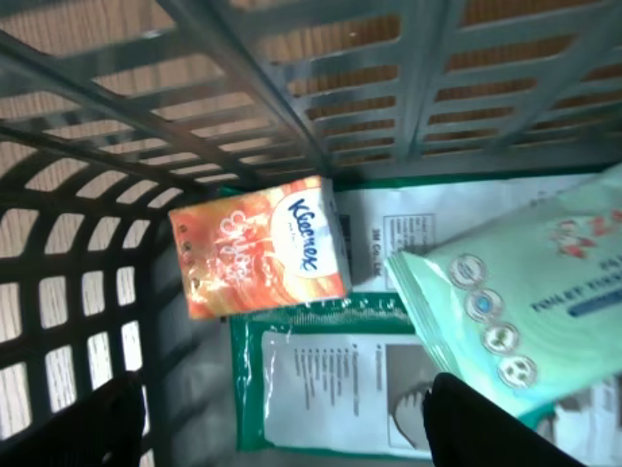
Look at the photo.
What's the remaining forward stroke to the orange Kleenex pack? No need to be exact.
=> around 10 cm
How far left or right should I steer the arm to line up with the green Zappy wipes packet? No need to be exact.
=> right: 11 cm
